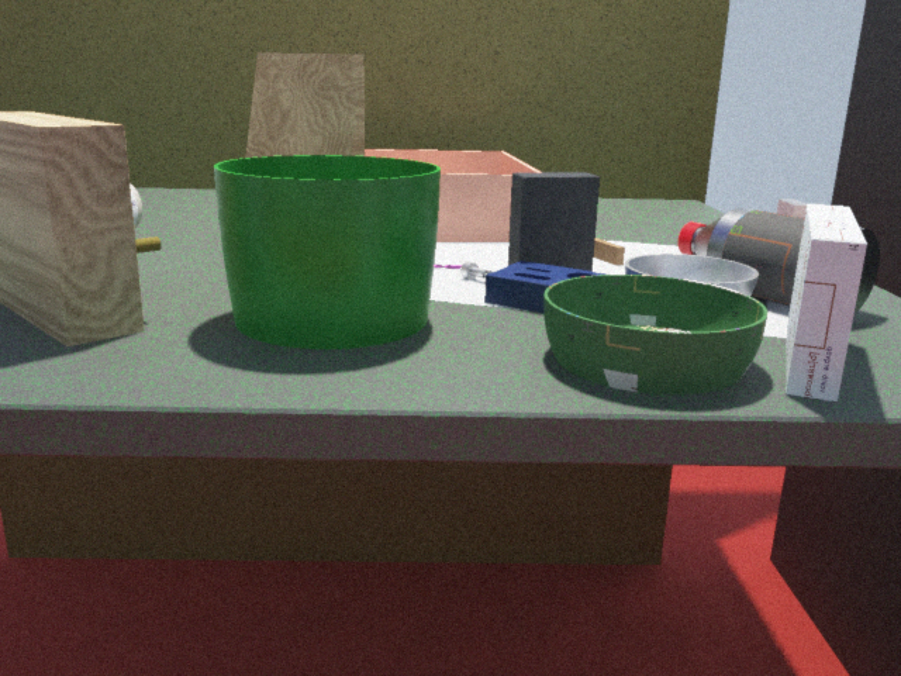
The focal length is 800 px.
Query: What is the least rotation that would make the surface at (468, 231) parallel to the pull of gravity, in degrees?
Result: Roughly 0 deg
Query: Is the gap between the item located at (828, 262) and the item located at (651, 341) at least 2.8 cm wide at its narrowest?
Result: No
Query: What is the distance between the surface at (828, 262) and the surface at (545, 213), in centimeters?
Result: Roughly 27.4 cm
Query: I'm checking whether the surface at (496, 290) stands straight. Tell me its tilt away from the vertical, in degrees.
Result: Roughly 0 deg
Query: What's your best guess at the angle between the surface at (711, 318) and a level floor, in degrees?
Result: Roughly 76 deg
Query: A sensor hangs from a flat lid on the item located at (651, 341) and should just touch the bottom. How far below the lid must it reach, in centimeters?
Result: Roughly 3.4 cm
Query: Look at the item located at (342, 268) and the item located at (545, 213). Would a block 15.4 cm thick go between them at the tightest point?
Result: No
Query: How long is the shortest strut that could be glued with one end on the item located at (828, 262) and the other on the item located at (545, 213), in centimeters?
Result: Roughly 17.3 cm
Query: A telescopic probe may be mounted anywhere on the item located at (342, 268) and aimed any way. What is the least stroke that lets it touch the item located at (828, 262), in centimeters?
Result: Roughly 22.7 cm
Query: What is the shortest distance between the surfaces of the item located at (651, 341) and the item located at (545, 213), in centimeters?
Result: Roughly 12.5 cm
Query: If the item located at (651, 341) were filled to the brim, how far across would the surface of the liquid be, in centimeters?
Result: Roughly 12.9 cm
